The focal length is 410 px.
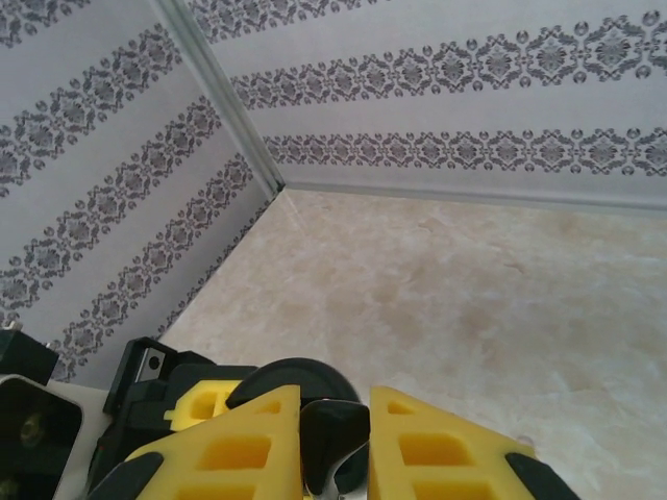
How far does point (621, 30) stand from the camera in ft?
1.39

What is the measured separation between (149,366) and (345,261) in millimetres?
493

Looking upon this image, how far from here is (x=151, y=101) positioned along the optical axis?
2.305ft

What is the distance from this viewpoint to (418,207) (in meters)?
0.69

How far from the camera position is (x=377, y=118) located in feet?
2.21

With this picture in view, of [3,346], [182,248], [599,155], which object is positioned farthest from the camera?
[182,248]

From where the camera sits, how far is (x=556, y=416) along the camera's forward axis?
0.41 meters

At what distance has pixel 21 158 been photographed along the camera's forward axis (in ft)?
1.86

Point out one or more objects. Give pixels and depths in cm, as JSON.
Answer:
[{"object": "lid", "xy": [287, 376], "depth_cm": 13.5}]

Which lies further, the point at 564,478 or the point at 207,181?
the point at 207,181

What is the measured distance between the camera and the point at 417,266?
0.61m

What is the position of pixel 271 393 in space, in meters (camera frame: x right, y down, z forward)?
(-0.013, 0.029, 0.086)

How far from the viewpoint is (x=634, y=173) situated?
0.52 metres

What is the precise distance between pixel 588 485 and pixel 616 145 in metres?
0.40

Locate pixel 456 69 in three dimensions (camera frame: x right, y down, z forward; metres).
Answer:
(0.164, -0.247, 0.543)

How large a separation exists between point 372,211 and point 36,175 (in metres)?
0.52

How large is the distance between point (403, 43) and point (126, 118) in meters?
0.46

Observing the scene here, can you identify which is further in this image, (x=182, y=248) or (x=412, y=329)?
(x=182, y=248)
